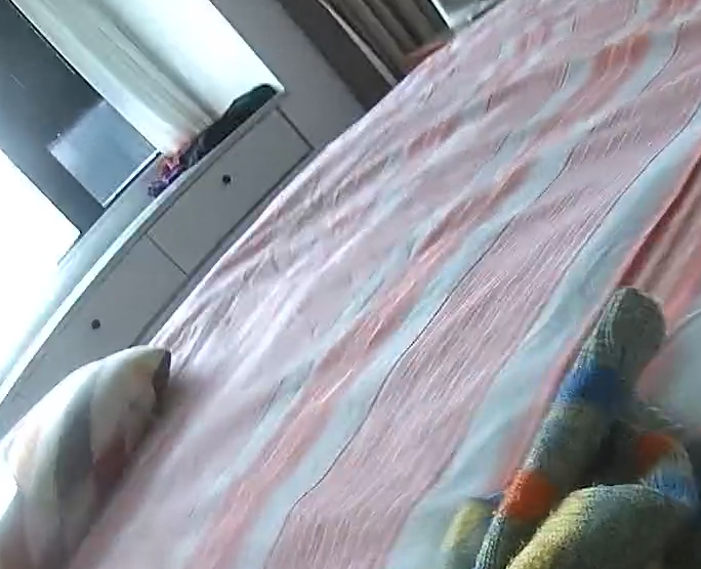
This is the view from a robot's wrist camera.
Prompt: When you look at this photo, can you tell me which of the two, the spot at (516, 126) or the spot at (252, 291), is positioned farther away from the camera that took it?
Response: the spot at (252, 291)

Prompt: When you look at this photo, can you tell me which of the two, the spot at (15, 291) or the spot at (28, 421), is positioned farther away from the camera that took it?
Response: the spot at (15, 291)

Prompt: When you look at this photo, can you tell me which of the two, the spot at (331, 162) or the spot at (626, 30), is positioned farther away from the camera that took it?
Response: the spot at (331, 162)

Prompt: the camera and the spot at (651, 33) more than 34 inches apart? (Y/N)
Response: N

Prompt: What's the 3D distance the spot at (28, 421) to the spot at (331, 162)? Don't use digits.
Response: twenty inches

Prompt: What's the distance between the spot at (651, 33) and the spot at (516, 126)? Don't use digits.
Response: seven inches

